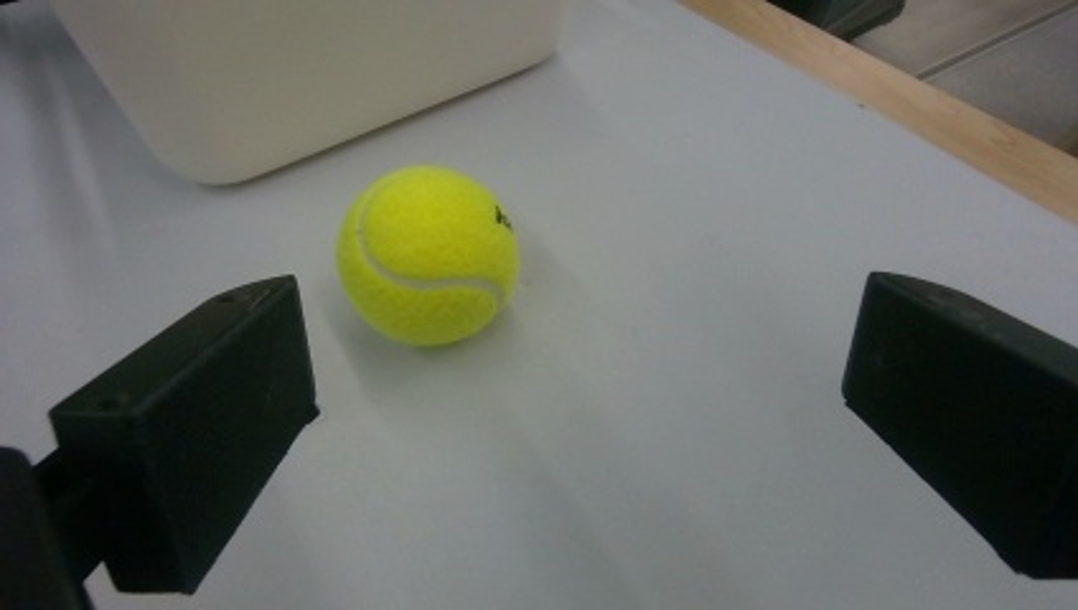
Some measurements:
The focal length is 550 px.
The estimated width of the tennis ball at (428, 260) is 6.2 cm.
